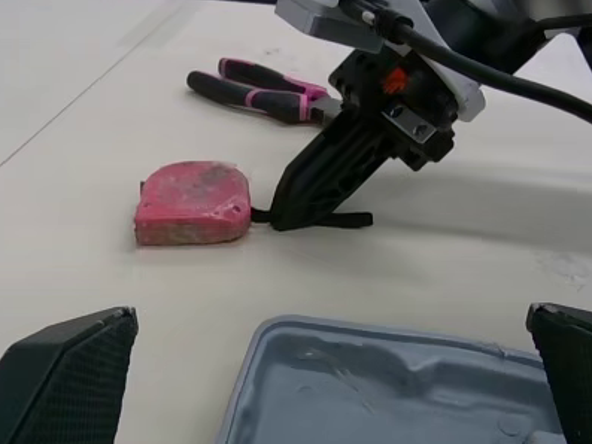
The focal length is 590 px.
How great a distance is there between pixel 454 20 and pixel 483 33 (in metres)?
0.015

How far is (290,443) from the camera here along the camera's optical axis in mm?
202

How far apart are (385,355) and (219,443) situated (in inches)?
2.86

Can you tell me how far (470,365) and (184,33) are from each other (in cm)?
44.3

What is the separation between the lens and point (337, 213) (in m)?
0.326

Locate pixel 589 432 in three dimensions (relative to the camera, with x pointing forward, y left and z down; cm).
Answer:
(8.2, -4.3, 3.1)

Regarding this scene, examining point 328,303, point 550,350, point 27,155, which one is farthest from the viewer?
point 27,155

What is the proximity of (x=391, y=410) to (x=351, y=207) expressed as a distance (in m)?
0.143

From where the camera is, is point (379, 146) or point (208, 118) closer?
point (379, 146)

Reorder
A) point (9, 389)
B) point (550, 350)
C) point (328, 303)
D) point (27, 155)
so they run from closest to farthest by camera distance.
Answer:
point (9, 389), point (550, 350), point (328, 303), point (27, 155)

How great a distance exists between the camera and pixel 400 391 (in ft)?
0.709

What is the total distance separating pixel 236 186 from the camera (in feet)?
1.018

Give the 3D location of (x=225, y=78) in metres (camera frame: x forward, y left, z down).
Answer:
(0.460, 0.055, -0.110)

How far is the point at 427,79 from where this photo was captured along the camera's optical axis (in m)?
0.269

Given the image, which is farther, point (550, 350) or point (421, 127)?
point (421, 127)

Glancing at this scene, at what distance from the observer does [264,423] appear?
0.674 ft

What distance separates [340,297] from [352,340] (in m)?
0.059

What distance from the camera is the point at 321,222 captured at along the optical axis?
0.318 meters

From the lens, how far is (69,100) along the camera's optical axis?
0.437m

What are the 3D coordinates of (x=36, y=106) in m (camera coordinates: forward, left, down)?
(0.426, 0.187, -0.083)

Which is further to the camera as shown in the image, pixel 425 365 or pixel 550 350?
pixel 425 365

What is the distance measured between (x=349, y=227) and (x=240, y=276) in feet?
0.225

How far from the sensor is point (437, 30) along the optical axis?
0.264 metres
